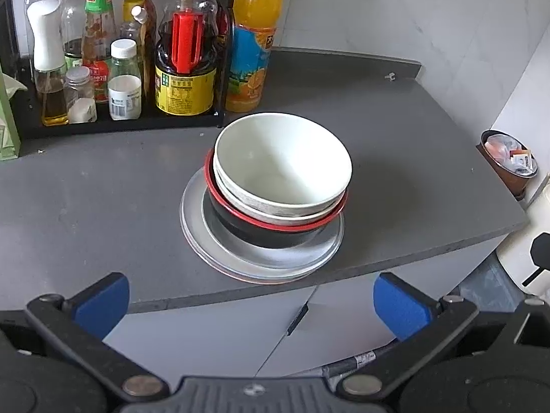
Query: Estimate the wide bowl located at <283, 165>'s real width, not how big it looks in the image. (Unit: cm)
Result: 15.4
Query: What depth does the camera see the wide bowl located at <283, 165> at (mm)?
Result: 486
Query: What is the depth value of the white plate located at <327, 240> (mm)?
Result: 453
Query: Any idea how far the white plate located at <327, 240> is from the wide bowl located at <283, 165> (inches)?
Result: 4.4
